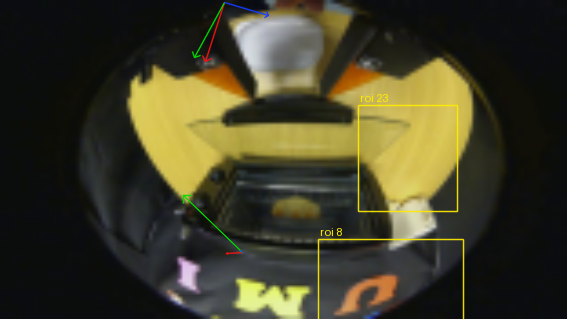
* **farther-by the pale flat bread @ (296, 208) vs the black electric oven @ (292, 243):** 9.2 cm
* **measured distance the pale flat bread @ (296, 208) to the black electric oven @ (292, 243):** 9.4 cm
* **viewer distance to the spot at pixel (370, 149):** 23.3 cm
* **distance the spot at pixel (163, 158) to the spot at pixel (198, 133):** 22.5 cm
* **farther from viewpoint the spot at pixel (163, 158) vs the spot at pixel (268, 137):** The spot at pixel (163, 158)
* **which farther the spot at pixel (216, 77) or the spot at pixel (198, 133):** The spot at pixel (198, 133)
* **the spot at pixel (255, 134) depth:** 24.5 cm
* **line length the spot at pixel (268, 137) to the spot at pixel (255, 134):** 2.3 cm
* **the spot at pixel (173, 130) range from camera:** 25.7 cm
